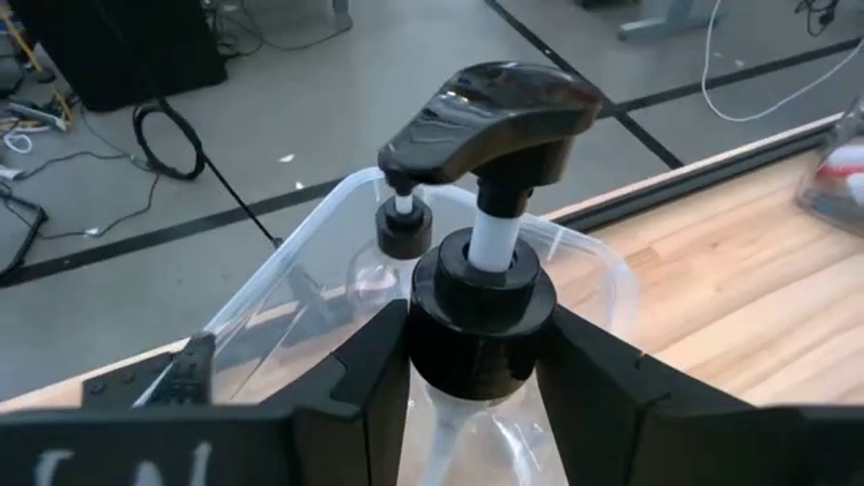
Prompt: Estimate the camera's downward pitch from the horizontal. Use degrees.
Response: 52

